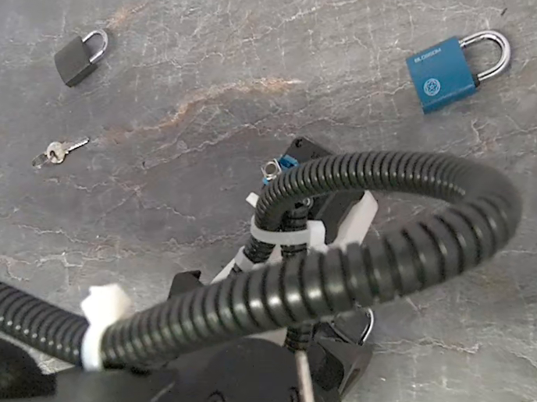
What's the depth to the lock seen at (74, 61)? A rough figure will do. roughly 44 cm
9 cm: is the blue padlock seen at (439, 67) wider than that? no
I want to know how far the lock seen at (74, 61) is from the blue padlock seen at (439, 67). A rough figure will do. roughly 31 cm
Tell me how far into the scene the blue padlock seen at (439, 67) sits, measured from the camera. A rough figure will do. roughly 33 cm
